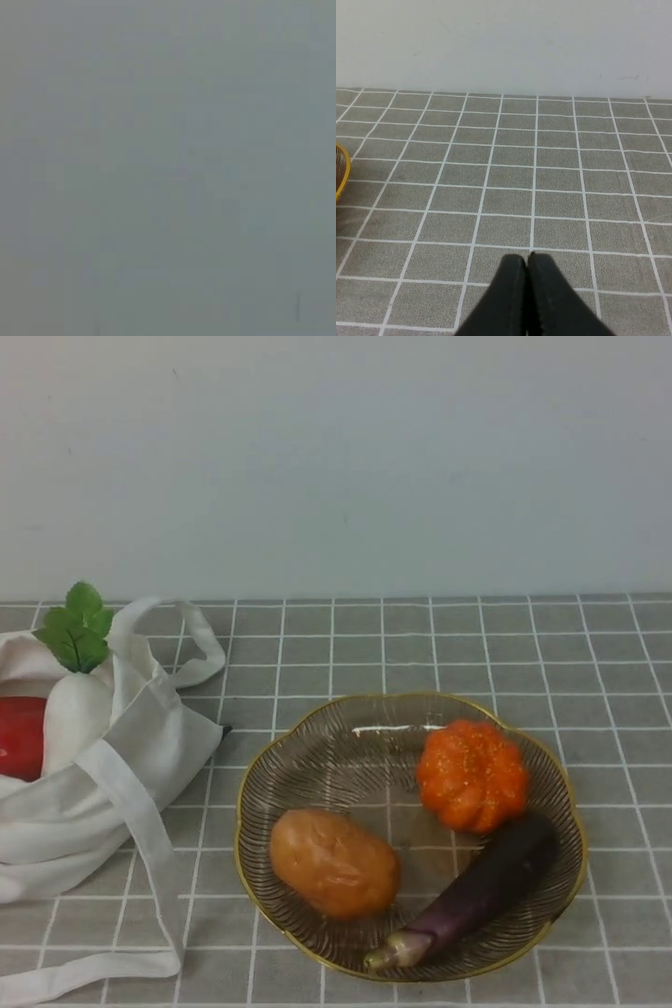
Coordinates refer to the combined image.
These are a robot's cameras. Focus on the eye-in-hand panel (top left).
Q1. Checking: how far is pixel (x=294, y=213) from my camera right now? Use inches. Number only.
A1. 19.0

Q2. From where this photo was taken, how far away is pixel (x=40, y=0)? Use inches. Number only.
A2. 18.2

Q3. Report the depth value at pixel (x=320, y=108). Use inches. Number only.
A3. 18.4

Q4. Could you estimate how far pixel (x=256, y=24) is from the camera? Use inches. Number only.
A4. 18.0

